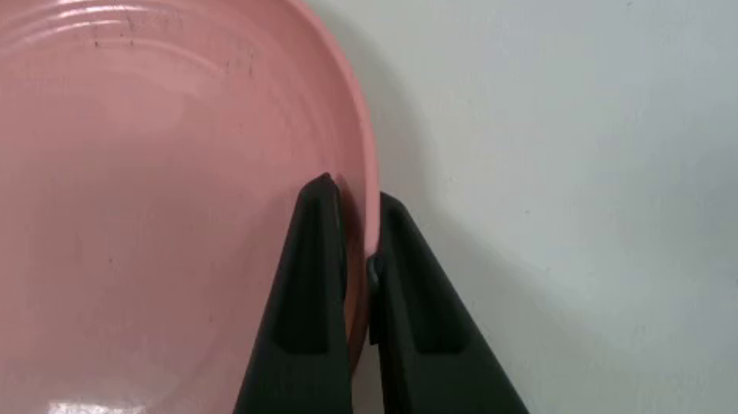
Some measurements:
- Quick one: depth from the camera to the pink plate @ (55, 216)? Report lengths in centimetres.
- 14.2 centimetres.
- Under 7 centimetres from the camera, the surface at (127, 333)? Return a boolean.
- False
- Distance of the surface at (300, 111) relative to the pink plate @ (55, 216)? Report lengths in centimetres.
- 8.0 centimetres.
